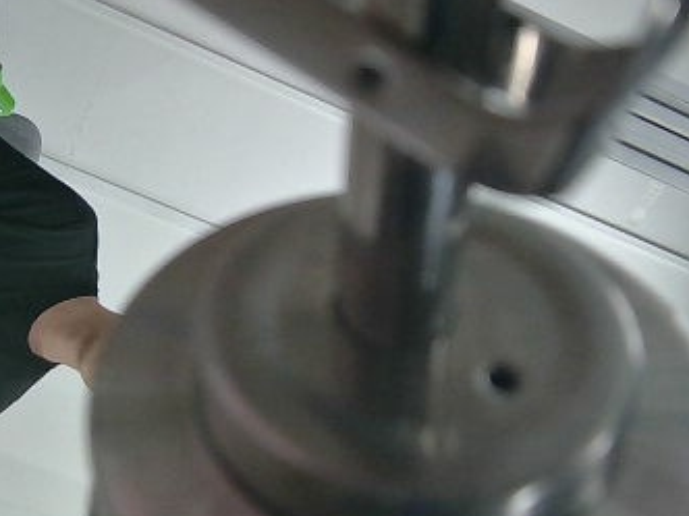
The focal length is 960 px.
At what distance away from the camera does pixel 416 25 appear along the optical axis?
0.115 meters

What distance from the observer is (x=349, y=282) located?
0.461ft

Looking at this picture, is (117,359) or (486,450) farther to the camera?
(117,359)

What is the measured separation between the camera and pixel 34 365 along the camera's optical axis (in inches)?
64.77

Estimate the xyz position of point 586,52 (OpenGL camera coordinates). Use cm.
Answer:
(3.1, 2.6, -12.5)

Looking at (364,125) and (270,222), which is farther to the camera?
(270,222)

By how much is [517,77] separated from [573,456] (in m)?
0.050

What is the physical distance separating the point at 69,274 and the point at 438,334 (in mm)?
1551

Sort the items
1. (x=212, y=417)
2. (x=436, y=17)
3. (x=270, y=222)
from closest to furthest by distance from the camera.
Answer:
(x=436, y=17) < (x=212, y=417) < (x=270, y=222)

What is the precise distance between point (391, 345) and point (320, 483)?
0.98 inches

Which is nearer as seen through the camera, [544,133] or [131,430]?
[544,133]

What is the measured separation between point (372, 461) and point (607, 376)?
0.037 metres

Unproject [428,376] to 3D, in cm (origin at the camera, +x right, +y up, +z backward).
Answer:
(1.2, -1.7, -13.9)

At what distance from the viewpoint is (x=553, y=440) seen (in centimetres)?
13.1

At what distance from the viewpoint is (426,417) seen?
133 millimetres

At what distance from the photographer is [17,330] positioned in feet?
5.243

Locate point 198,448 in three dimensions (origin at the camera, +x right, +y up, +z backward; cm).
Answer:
(-2.1, -2.7, -13.7)

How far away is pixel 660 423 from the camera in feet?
0.472

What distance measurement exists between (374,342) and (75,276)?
1555mm

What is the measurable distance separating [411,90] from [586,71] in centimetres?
2.3

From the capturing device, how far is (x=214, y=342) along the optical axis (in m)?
0.142

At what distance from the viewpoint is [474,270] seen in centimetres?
15.5

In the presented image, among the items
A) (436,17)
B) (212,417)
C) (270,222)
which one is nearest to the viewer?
(436,17)
